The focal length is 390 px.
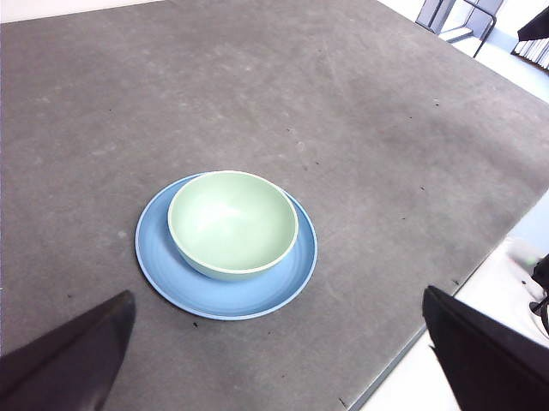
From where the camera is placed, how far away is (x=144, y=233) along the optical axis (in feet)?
1.409

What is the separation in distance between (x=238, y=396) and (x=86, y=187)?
0.299 m

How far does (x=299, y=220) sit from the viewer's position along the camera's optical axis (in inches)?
19.32

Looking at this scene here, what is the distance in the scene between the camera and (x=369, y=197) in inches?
21.95

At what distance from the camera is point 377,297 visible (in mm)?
453

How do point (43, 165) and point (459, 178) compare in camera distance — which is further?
point (459, 178)

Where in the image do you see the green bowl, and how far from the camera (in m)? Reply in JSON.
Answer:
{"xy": [232, 223], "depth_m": 0.474}

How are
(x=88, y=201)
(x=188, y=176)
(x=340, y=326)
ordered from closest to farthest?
1. (x=340, y=326)
2. (x=88, y=201)
3. (x=188, y=176)

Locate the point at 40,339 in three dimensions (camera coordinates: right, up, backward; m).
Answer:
(-0.056, -0.031, -0.092)

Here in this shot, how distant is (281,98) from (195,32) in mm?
243

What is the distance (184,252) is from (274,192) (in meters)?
0.134

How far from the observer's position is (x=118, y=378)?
1.124ft

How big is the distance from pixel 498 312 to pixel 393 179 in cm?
22.8

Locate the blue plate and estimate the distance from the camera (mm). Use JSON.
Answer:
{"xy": [283, 283], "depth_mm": 429}

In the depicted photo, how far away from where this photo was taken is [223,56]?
73.0 cm

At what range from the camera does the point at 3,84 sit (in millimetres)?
557

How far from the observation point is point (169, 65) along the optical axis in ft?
2.205

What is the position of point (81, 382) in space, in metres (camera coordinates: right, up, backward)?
(-0.048, -0.043, -0.095)

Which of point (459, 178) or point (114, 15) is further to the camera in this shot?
point (114, 15)
